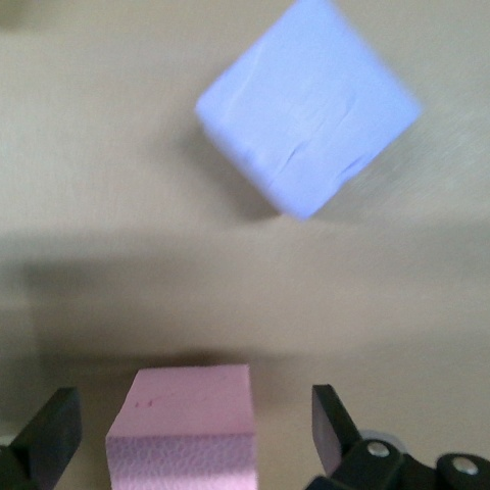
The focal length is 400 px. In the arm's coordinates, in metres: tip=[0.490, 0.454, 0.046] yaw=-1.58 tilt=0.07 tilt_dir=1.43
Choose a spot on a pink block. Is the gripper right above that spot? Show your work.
Pink block: at (181, 434)
Spot straight below the gripper: (208, 347)
Gap right in the picture ≈ -0.005 m
Gap up in the picture ≈ -0.012 m
Picture right, in the arm's axes = (cos(yaw), sin(yaw)) = (cos(-1.58), sin(-1.58)) = (-0.009, -1.000)
Picture up, in the arm's axes = (-sin(yaw), cos(yaw)) = (1.000, -0.009)
Move = gap right · picture right + gap up · picture up = -0.005 · (-0.009, -1.000) + (-0.012) · (1.000, -0.009) = (-0.012, 0.005) m
Goal = tip + move = (0.490, 0.454) + (-0.012, 0.005) = (0.478, 0.459) m
Length of the move = √((-0.012)² + 0.005²) = 0.013 m
Lined up (within 0.02 m)? 0.013 < 0.02, so yes
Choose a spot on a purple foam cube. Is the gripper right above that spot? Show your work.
Purple foam cube: at (307, 106)
Spot straight below the gripper: (208, 347)
Gap right in the picture ≈ 0.043 m
Gap up in the picture ≈ 0.111 m
Picture right, in the arm's axes = (cos(yaw), sin(yaw)) = (cos(-1.58), sin(-1.58)) = (-0.009, -1.000)
Picture up, in the arm's axes = (-sin(yaw), cos(yaw)) = (1.000, -0.009)
Move = gap right · picture right + gap up · picture up = 0.043 · (-0.009, -1.000) + 0.111 · (1.000, -0.009) = (0.111, -0.044) m
Goal = tip + move = (0.490, 0.454) + (0.111, -0.044) = (0.601, 0.410) m
Length of the move = √(0.111² + (-0.044)²) = 0.119 m
Lined up (within 0.02 m)? 0.119 ≥ 0.02, so no
